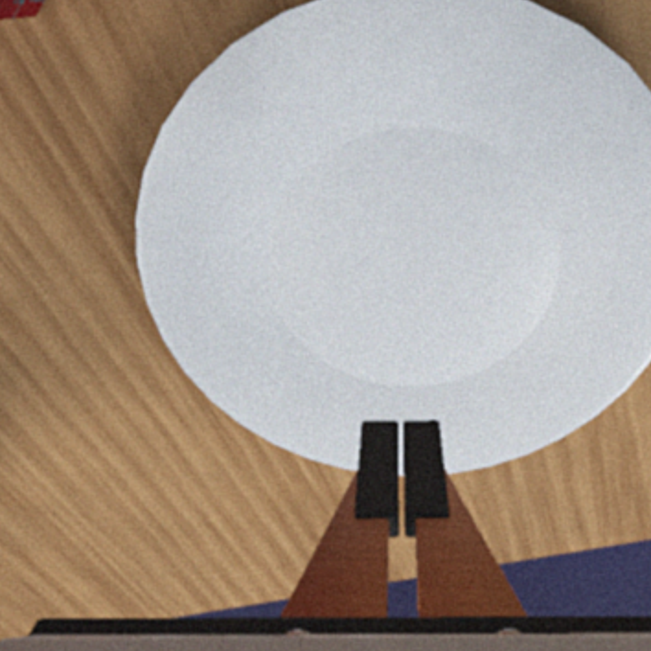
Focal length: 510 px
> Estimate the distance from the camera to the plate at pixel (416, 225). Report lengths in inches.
roughly 8.8 in
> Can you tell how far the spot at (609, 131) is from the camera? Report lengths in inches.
roughly 7.0 in
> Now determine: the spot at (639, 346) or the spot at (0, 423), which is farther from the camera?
the spot at (0, 423)
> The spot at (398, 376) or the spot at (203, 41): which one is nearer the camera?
the spot at (203, 41)
